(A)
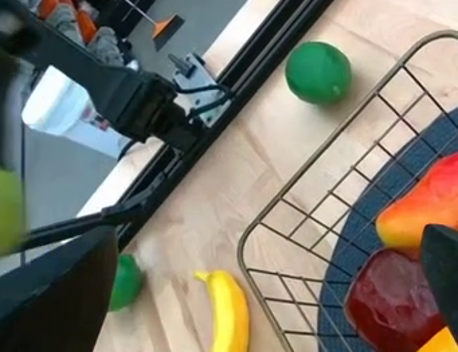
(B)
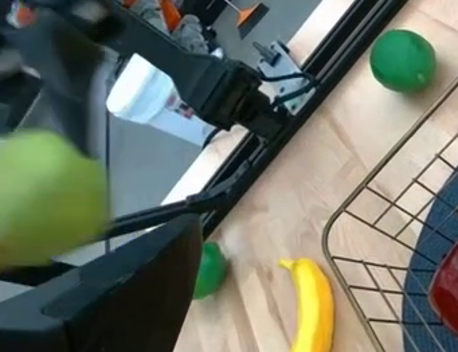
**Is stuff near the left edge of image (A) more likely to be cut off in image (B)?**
no

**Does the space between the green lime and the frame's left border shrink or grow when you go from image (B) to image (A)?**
shrink

